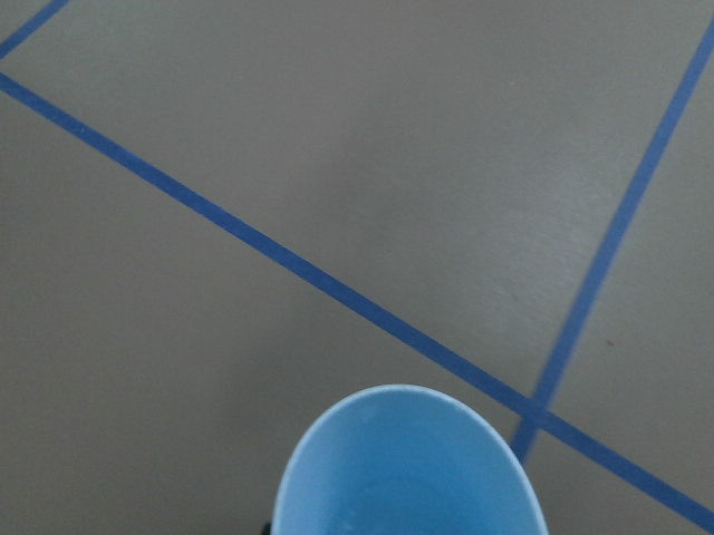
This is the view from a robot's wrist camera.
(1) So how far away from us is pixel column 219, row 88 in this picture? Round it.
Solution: about 13 in
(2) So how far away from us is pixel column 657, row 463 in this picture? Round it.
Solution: about 10 in
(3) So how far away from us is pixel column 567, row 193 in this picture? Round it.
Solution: about 12 in
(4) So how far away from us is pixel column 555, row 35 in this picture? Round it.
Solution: about 14 in
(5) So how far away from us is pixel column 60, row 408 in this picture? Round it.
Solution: about 10 in
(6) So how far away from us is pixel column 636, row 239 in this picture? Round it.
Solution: about 12 in
